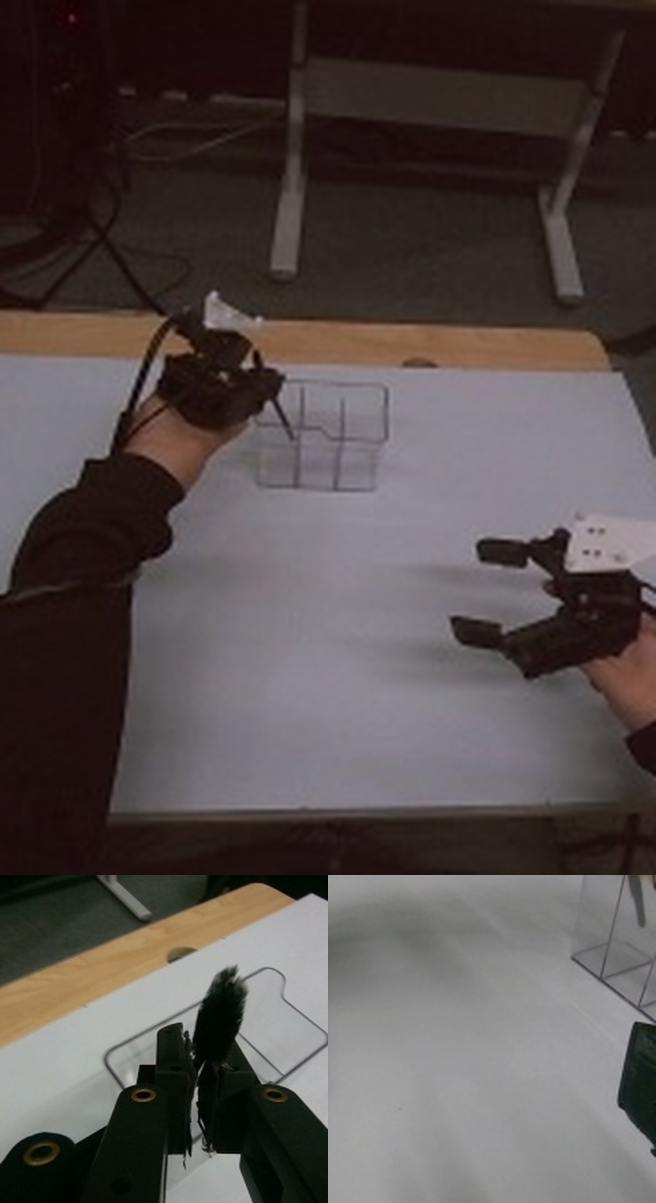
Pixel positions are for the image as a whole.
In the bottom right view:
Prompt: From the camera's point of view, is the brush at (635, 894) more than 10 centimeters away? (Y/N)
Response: Y.

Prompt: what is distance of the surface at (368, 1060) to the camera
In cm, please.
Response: Depth: 26.5 centimeters.

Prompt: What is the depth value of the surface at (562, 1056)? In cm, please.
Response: I'd estimate 27.0 centimeters.

